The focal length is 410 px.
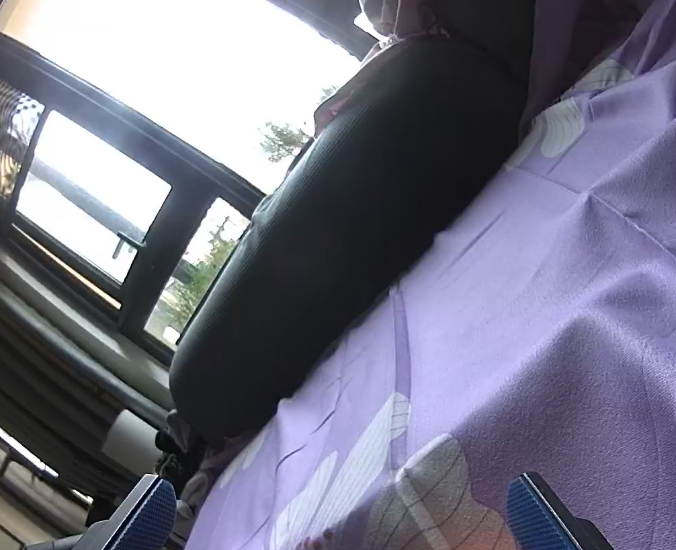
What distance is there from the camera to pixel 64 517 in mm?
1351

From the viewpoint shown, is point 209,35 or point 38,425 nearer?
point 209,35

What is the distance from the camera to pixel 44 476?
4.485ft

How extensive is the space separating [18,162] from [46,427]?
111.0 centimetres

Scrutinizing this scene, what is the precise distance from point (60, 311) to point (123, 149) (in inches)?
26.45

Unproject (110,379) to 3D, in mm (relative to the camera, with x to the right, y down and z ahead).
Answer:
(-848, 351, 1338)

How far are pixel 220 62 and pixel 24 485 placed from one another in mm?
1927

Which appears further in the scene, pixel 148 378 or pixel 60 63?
pixel 148 378

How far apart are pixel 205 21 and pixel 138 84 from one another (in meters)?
0.289

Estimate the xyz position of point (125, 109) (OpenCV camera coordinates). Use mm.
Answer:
(-649, -549, 1109)

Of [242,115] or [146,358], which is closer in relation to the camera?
[242,115]

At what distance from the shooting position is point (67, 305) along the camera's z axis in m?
1.373

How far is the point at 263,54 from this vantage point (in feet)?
3.674

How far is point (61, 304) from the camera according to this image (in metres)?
1.354

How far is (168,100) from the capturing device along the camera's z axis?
1167mm

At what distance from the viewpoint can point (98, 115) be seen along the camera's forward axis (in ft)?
3.628

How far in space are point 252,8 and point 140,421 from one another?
1.424m

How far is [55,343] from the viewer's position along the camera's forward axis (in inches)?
51.37

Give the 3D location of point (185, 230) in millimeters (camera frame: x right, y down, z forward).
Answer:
(-481, -156, 1263)

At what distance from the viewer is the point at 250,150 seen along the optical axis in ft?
4.029

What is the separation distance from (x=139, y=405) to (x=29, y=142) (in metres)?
1.104
